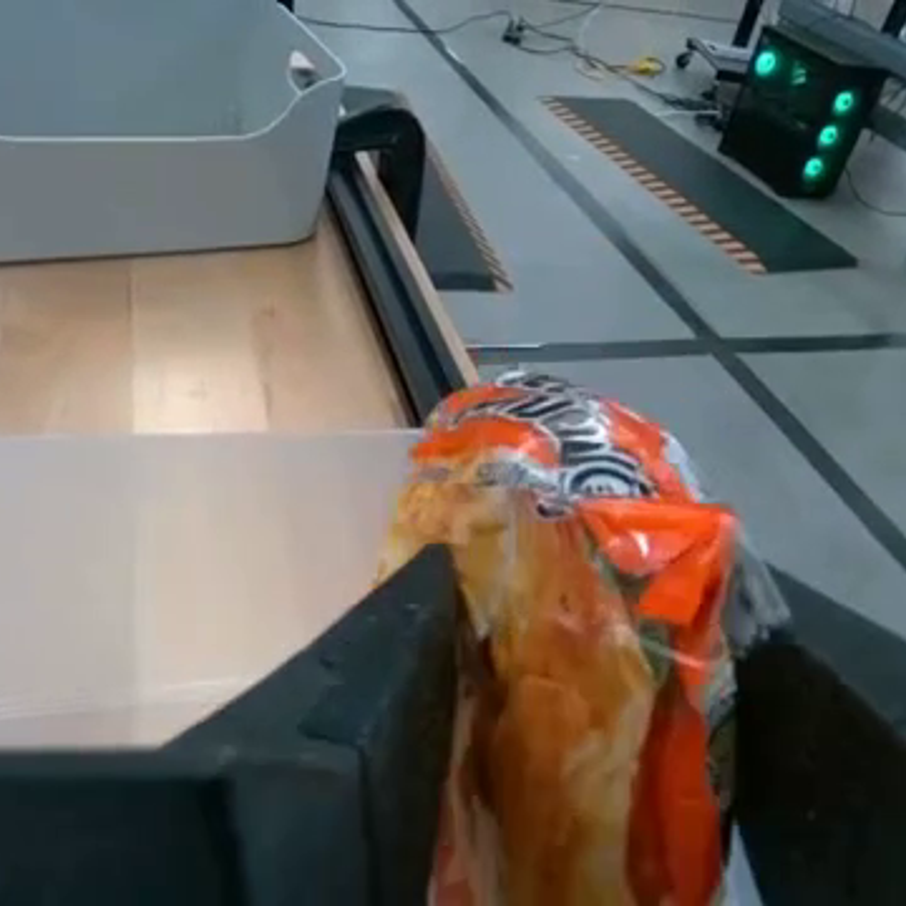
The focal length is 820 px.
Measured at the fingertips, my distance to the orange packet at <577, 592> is 3 cm.
